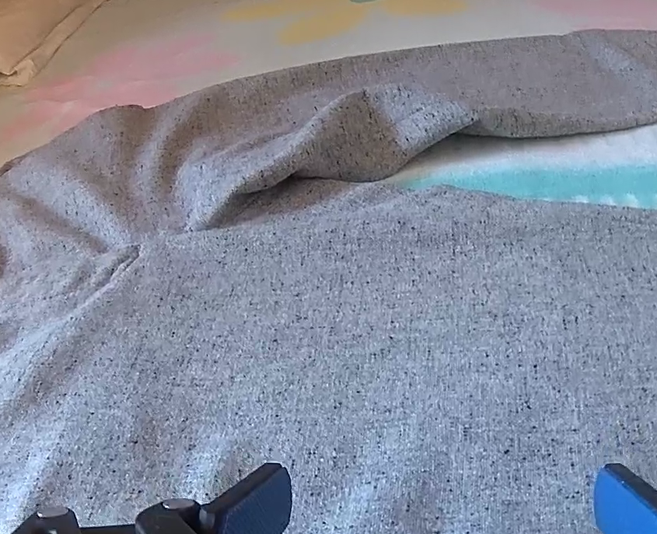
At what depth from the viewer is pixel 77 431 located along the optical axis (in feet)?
0.73

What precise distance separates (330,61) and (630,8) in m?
0.41

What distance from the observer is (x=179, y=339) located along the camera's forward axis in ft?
0.83

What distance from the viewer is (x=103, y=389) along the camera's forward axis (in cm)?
23.7

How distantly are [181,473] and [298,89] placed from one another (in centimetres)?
32.2

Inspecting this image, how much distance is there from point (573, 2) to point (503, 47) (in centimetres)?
28.1

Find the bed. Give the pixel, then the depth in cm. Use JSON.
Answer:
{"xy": [597, 172], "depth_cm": 29.8}

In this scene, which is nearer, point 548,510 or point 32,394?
point 548,510

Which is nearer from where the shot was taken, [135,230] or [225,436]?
[225,436]

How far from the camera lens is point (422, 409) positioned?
0.20 meters

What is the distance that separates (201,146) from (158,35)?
449mm

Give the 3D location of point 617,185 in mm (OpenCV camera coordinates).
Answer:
(151, -47, 287)

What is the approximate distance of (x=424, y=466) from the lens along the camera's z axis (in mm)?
184

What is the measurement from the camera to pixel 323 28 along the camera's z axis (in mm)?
635

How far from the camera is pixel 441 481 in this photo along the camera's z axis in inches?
7.03

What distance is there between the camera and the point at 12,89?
0.74 metres

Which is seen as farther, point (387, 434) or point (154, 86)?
point (154, 86)

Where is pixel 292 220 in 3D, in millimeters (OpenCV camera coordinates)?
(-19, -24, 303)
